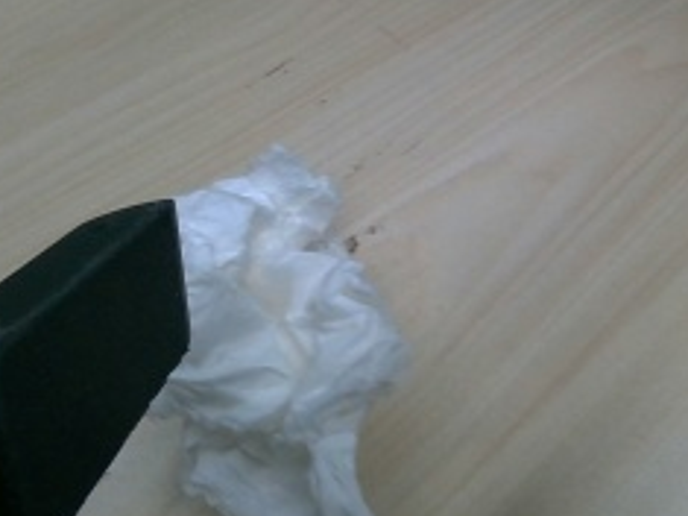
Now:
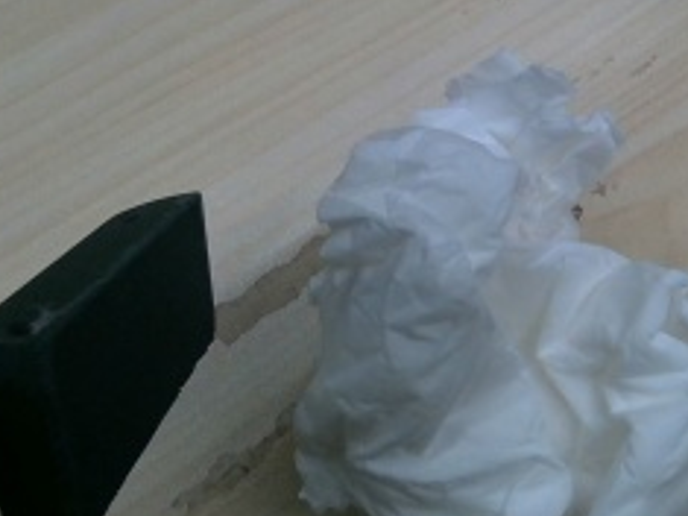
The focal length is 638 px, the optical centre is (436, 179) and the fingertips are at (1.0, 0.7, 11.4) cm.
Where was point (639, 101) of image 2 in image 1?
[406, 170]
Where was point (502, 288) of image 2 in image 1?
[262, 278]
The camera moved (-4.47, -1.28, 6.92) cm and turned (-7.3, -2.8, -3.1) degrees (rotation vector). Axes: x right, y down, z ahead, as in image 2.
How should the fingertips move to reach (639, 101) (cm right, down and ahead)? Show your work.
Match in image 1: (406, 170)
Lens distortion: small
Without the rotation = (406, 170) rotated by (7.3, 2.8, 3.1) degrees = (440, 87)
Shift in x = 440 − 639 = -199 px
Pixels from centre = 440 − 436 = 4 px
Depth = (focal length × move right − pixels from centre × move ahead) ÷ shift = (638 × (-4.47) − 4 × 6.92) ÷ (-199) = (-2851.86 − 27.68) ÷ (-199) = -2879.54 ÷ (-199) = 14.5 cm
Right of the camera = (x − centre x) × depth ÷ focal length = (639 − 436) × 14.5 ÷ 638 = 4.6 cm
Down from the camera = (y − centre y) × depth ÷ focal length = (101 − 179) × 14.5 ÷ 638 = -1.8 cm
From the fingertips = (right, down, depth) − fingertips = (4.6, -1.8, 14.5) − (1.0, 0.7, 11.4) = (3.6, -2.5, 3.1) cm
Between the fingers? no
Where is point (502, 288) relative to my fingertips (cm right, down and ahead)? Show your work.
Match in image 1: (262, 278)
Lens distortion: small
Without the rotation = (262, 278) rotated by (7.3, 2.8, 3.1) degrees = (294, 187)
Shift in x = 294 − 502 = -208 px
Pixels from centre = 294 − 436 = -142 px
Depth = (focal length × move right − pixels from centre × move ahead) ÷ shift = (638 × (-4.47) − (-142) × 6.92) ÷ (-208) = (-2851.86 − (-982.64)) ÷ (-208) = -1869.22 ÷ (-208) = 9.0 cm
Right of the camera = (x − centre x) × depth ÷ focal length = (502 − 436) × 9.0 ÷ 638 = 0.9 cm
Down from the camera = (y − centre y) × depth ÷ focal length = (288 − 179) × 9.0 ÷ 638 = 1.5 cm
From the fingertips = (right, down, depth) − fingertips = (0.9, 1.5, 9.0) − (1.0, 0.7, 11.4) = (-0.1, 0.8, -2.4) cm
Between the fingers? yes
